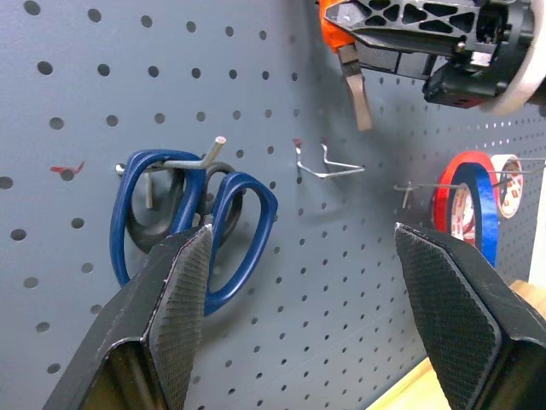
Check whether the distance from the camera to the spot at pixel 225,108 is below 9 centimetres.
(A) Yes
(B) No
(B)
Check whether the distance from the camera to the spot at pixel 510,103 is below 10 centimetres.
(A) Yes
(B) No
(B)
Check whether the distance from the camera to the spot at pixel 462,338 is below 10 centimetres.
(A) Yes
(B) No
(A)
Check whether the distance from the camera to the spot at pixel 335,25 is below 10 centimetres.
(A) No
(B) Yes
(A)
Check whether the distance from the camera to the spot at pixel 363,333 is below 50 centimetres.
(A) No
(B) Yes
(B)
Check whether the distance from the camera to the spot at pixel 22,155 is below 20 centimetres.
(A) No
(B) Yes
(B)
